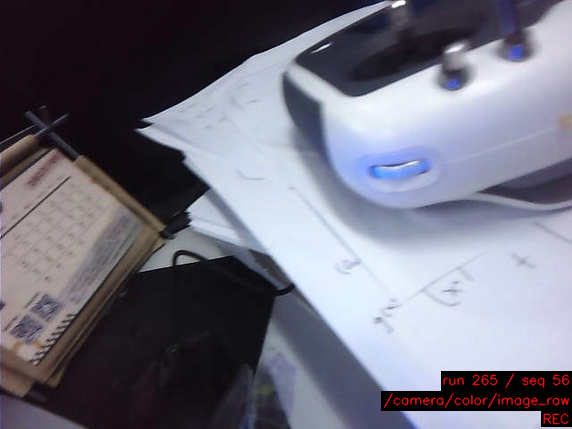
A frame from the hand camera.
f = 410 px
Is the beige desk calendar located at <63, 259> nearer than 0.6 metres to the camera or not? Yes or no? yes
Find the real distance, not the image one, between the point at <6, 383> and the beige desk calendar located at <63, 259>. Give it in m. 0.10 metres
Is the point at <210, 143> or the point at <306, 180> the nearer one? the point at <306, 180>
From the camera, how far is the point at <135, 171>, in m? 0.47 metres
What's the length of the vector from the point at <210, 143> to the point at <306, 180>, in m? 0.11 metres
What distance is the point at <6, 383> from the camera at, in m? 0.30 metres
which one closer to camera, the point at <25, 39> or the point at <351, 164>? the point at <351, 164>
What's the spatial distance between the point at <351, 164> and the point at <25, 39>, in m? 0.39 metres
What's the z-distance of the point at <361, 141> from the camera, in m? 0.13 metres
